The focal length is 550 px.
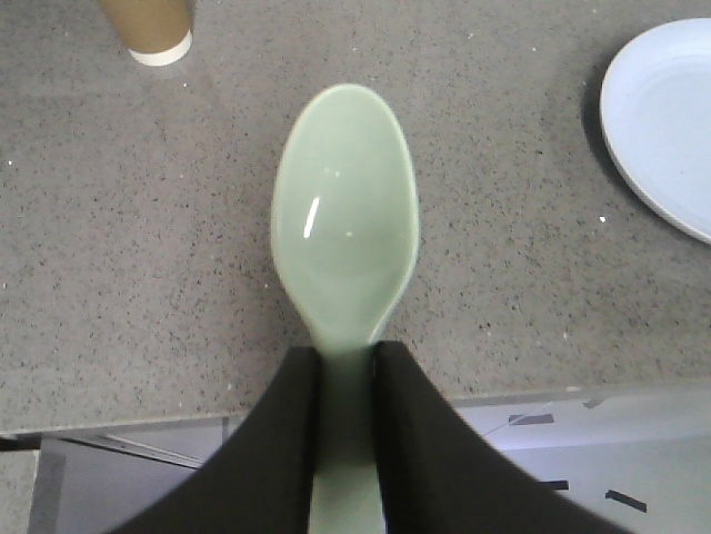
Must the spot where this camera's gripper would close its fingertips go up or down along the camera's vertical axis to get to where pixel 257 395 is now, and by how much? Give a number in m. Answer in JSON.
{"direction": "down", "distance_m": 0.073}

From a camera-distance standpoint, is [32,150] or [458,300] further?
[32,150]

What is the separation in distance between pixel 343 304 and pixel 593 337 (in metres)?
0.315

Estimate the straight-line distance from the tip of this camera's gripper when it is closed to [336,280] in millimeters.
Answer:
23

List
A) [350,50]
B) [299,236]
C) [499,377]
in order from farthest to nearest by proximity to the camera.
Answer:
[350,50] > [499,377] > [299,236]

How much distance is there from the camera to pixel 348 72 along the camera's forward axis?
1.604 feet

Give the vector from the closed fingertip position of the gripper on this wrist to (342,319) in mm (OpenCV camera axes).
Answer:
(-1, -13, 2)

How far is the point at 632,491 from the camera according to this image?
3.583 feet

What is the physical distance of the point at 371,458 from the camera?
11.1cm

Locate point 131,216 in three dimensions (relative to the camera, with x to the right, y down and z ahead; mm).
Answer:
(-166, -21, 432)

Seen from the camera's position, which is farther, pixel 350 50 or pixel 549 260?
pixel 350 50

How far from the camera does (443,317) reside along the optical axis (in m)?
0.390

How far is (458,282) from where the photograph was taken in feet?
1.315

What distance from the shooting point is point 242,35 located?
1.682 feet

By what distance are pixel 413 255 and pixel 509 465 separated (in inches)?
2.49

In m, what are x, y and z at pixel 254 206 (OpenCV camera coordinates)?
(-0.070, -0.029, 0.432)

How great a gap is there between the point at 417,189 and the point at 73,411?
29.2 centimetres

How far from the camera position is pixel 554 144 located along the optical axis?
45.0 cm

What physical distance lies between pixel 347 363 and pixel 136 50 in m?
0.459

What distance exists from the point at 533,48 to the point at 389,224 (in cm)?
43.3

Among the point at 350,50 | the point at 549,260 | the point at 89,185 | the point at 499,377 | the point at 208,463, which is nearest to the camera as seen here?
the point at 208,463

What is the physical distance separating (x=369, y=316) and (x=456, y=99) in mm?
388

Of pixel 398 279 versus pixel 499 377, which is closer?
pixel 398 279

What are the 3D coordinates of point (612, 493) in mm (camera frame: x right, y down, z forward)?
(529, 493, 1093)

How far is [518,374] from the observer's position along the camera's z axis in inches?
14.71

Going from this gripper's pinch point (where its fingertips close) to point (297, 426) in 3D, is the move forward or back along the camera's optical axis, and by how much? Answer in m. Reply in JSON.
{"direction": "back", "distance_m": 0.036}

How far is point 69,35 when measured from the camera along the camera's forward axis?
1.707 feet
